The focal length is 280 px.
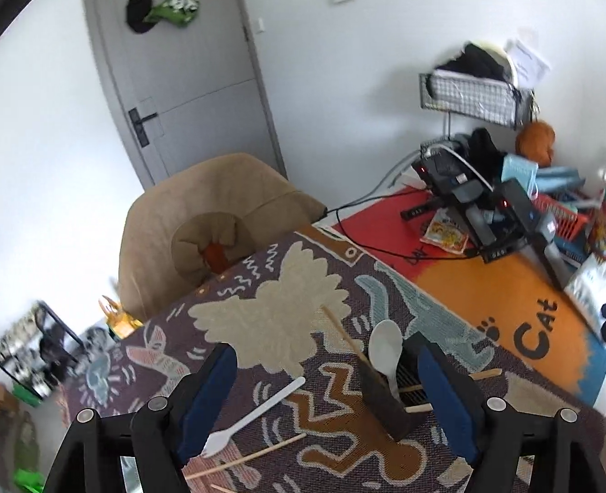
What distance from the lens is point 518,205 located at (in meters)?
0.348

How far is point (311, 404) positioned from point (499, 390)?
249 mm

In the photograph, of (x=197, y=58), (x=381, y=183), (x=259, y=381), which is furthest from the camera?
(x=197, y=58)

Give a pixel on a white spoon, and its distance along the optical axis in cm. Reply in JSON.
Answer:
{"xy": [385, 355], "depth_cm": 22.4}

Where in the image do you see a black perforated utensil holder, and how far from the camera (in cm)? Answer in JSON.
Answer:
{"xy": [389, 403], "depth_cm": 20.5}

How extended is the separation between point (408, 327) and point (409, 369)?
152mm

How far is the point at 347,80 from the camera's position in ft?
3.147

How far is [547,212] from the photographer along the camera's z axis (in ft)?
1.125

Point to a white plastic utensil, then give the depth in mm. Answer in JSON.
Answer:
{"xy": [255, 414], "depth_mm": 315}

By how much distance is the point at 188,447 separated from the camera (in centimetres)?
6.1

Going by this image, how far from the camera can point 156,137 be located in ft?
4.358

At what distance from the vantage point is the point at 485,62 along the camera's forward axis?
0.394m

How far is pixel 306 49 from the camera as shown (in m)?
1.033

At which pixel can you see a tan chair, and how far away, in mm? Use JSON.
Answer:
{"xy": [214, 236], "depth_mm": 682}

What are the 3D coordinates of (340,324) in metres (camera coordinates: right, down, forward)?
(0.055, 0.116, 0.401)

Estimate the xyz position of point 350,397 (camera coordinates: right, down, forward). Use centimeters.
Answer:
(5.8, 18.9, 31.2)

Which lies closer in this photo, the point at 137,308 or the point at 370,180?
the point at 137,308

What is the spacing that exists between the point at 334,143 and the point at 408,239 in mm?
876

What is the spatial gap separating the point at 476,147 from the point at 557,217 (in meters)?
0.242

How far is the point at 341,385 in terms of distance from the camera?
32.8 cm

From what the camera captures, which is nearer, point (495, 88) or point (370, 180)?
point (495, 88)
